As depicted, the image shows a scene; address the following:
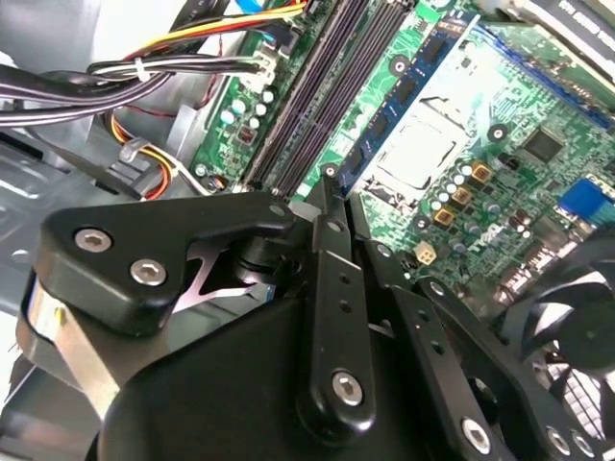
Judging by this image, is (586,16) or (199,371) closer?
(199,371)

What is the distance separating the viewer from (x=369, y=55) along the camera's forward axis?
8.26 inches

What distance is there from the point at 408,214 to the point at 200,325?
0.591 feet

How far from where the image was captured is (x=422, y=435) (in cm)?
6.9

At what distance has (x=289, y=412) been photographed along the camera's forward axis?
6.3 cm

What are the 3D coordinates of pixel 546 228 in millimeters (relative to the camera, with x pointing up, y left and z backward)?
(0, -167, -263)

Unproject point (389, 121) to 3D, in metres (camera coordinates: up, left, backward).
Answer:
(0.046, -0.036, -0.163)

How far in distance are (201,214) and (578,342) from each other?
197mm

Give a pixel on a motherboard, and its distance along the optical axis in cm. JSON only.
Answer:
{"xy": [519, 114], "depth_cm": 22.7}

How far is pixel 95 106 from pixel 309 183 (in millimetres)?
131

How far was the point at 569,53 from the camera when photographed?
146mm

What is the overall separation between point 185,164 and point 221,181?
27mm

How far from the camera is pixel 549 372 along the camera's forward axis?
207 mm

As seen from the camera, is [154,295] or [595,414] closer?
[154,295]

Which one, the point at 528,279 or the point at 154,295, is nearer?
the point at 154,295

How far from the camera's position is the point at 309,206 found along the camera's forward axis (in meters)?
0.138

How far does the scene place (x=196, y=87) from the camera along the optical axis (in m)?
0.240

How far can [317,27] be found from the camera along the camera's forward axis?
0.206m
